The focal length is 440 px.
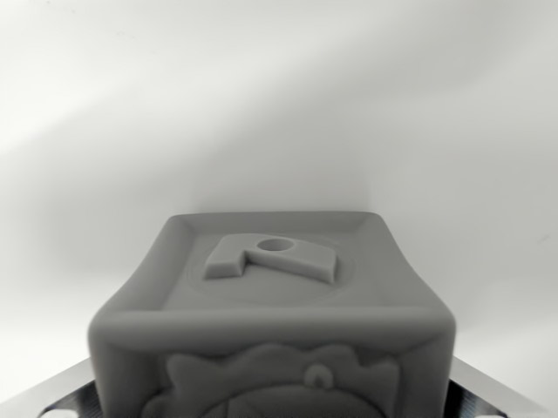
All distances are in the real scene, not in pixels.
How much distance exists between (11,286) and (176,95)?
72mm

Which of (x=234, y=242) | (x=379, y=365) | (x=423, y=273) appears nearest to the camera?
(x=379, y=365)

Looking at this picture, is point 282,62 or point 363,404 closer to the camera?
point 363,404

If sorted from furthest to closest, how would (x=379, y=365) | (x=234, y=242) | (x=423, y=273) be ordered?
(x=423, y=273) → (x=234, y=242) → (x=379, y=365)

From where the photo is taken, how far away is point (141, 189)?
0.384 feet

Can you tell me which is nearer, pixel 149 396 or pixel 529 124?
pixel 149 396

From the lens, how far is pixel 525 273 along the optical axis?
0.405ft

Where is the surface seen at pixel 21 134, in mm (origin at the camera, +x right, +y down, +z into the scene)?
(-67, -19, 113)

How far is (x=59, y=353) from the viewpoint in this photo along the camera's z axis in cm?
13.2

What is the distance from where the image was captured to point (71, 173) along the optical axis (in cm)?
11.6

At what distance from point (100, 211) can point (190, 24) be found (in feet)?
0.176

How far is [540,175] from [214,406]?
98 mm

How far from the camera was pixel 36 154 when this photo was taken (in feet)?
0.375

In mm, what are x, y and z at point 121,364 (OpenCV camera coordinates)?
(-26, 24, 70)

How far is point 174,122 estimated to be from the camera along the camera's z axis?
112 mm

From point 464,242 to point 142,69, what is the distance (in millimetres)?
95

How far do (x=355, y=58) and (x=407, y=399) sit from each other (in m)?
0.076

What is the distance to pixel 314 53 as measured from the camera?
0.107m

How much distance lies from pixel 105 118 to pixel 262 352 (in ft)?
0.246

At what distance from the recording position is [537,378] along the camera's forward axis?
133mm

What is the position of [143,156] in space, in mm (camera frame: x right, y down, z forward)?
(-37, -14, 114)

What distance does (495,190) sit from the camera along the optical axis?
11.7cm
